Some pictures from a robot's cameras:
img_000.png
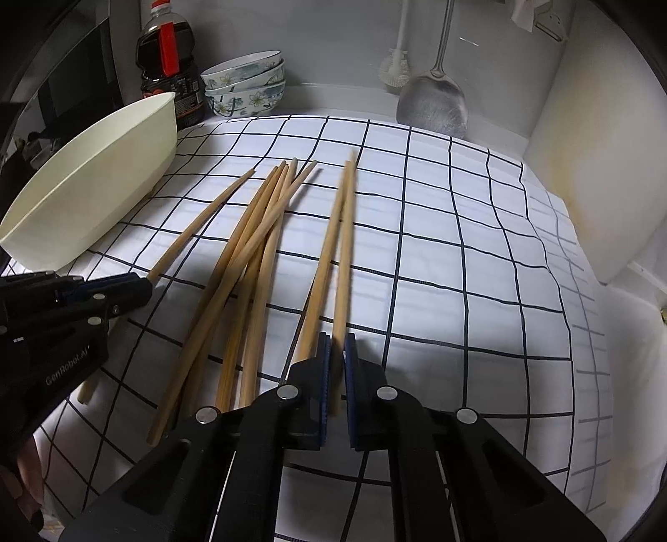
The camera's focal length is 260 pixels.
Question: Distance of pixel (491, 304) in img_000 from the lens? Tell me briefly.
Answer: Close to 14.7 centimeters.

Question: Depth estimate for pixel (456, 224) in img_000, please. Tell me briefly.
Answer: Roughly 18.8 centimeters from the viewpoint.

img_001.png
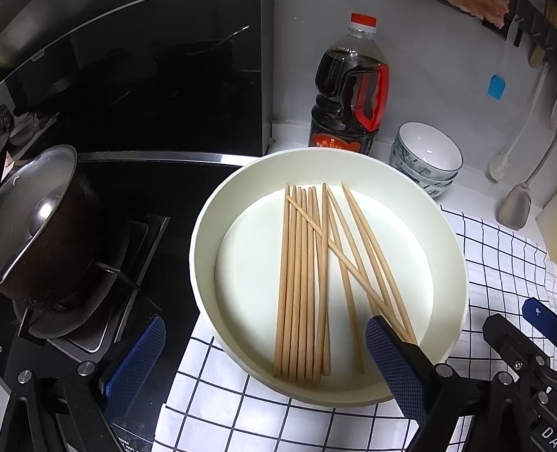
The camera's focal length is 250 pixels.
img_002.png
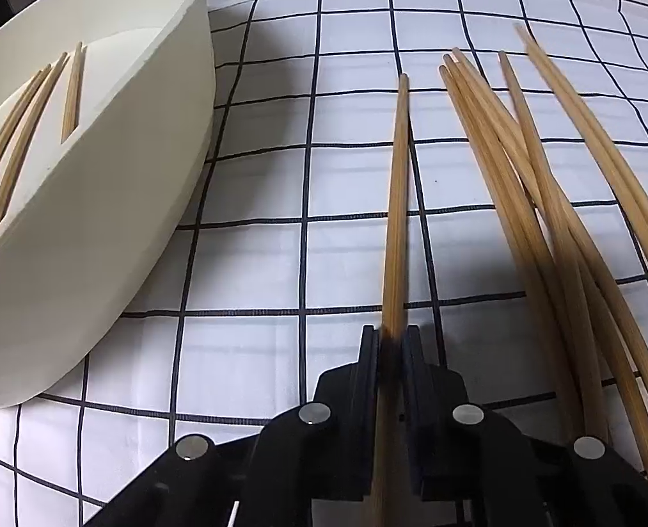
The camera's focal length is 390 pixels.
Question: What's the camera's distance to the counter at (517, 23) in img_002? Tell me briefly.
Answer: It's roughly 20.5 centimeters from the lens.

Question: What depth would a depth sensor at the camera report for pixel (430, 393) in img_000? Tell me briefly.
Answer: Close to 11.7 centimeters.

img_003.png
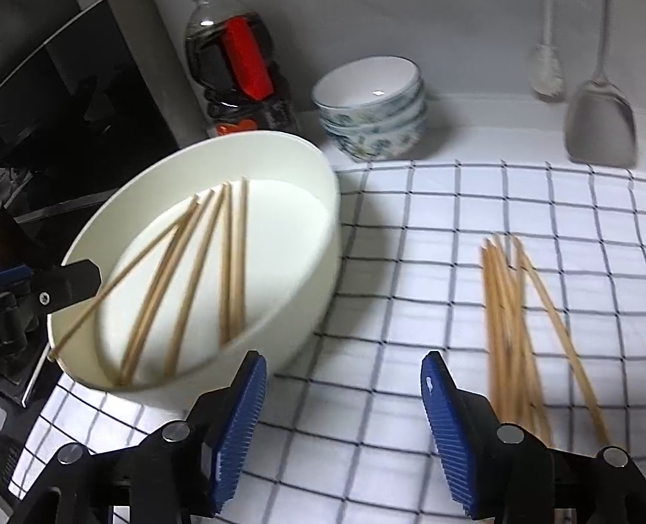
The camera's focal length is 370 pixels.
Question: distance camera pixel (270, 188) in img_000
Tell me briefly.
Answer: Somewhere near 19.6 centimeters.

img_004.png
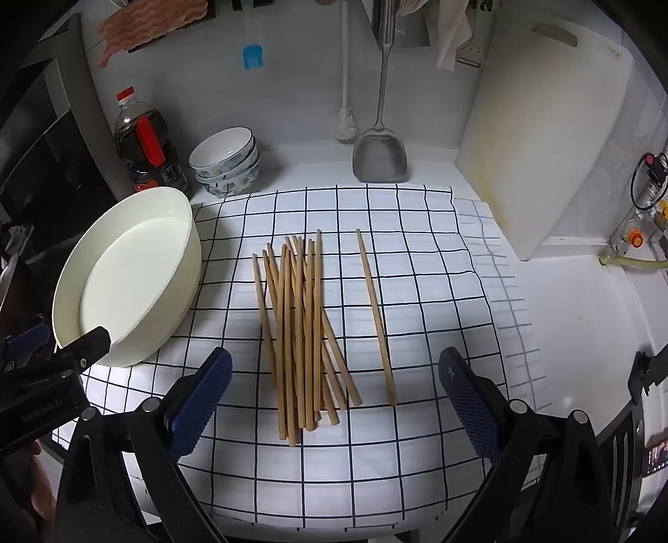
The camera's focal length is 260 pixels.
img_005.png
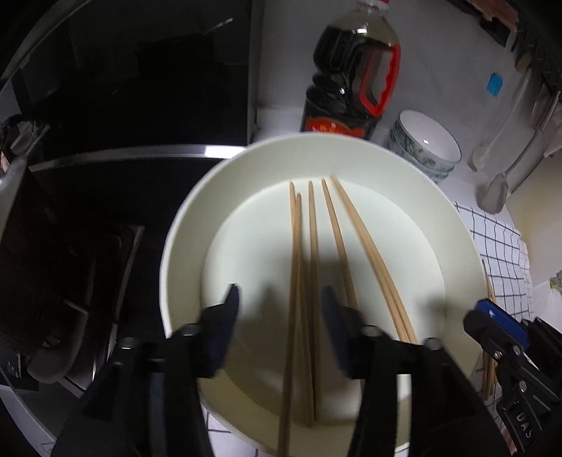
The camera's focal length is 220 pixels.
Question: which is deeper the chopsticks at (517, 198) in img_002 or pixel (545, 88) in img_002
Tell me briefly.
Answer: Pixel (545, 88) in img_002 is further.

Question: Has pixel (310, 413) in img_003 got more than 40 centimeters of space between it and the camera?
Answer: Nope.

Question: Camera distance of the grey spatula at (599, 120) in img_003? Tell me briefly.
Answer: Depth: 28.7 centimeters.

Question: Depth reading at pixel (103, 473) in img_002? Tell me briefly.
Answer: Depth: 11.8 centimeters.

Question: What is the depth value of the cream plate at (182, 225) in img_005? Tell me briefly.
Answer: It's about 14.2 centimeters away.

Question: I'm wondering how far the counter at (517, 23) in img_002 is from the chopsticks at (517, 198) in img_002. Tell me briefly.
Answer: Somewhere around 15.5 centimeters.

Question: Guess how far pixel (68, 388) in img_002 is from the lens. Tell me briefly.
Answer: That's 13.6 centimeters.

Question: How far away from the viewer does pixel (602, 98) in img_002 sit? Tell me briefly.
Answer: It's about 17.2 centimeters away.

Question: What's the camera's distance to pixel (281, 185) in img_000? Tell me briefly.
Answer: Roughly 19.9 centimeters.

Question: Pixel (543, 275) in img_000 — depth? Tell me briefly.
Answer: Looks like 15.8 centimeters.

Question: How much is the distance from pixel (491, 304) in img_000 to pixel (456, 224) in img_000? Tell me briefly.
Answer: Around 7.5 centimeters.

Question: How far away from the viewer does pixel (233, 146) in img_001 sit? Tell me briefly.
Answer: It's roughly 39.9 centimeters from the lens.

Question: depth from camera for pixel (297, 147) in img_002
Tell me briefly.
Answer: Roughly 17.7 centimeters from the viewpoint.

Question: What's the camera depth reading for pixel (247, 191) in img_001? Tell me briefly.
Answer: I'd estimate 30.4 centimeters.

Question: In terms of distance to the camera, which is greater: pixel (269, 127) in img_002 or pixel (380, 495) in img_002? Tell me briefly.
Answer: I think pixel (269, 127) in img_002.

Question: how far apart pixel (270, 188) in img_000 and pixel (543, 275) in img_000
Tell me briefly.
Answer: approx 23.7 centimeters

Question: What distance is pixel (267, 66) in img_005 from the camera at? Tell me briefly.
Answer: Looks like 24.9 centimeters.

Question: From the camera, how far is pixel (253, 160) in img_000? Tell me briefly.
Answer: 23.1 centimeters.

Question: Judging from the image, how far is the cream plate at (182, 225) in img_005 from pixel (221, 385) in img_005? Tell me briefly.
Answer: About 11.7 centimeters, straight-line.

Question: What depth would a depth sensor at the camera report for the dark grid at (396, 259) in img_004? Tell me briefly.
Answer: 33.7 centimeters or so.

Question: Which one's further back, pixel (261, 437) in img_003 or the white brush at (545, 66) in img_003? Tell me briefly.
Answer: I'd go with the white brush at (545, 66) in img_003.

